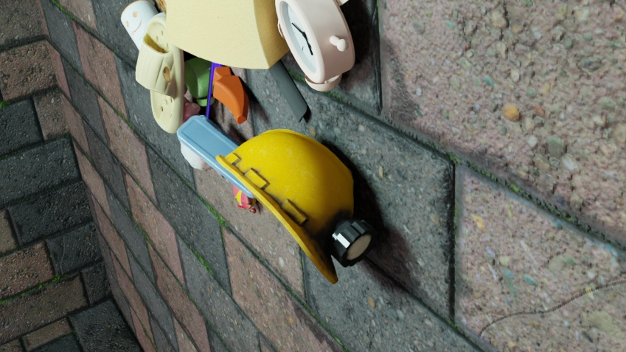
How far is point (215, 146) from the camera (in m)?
1.231
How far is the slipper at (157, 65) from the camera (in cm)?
132.1
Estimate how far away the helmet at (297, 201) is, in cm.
98.4
